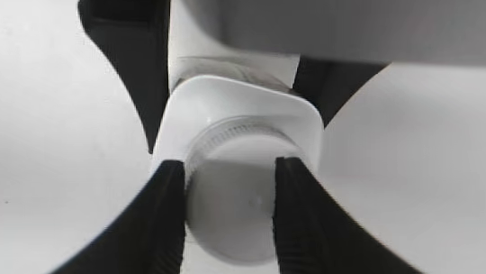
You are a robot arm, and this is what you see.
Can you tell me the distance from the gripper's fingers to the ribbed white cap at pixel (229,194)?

0.9 cm

